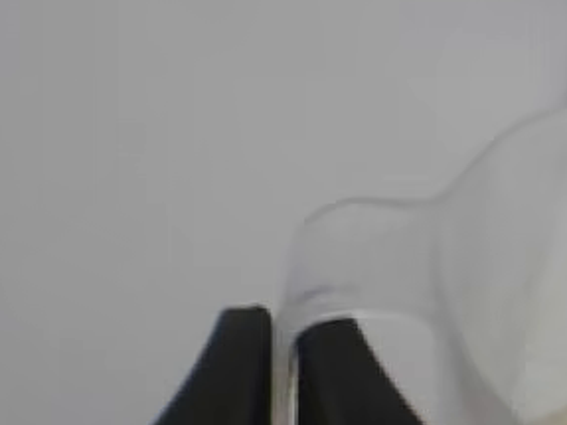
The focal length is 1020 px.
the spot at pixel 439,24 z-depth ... 68 centimeters
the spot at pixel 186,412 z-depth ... 10 centimeters
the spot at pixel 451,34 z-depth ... 68 centimeters
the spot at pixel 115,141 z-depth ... 54 centimeters
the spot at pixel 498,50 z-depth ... 70 centimeters
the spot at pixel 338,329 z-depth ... 11 centimeters
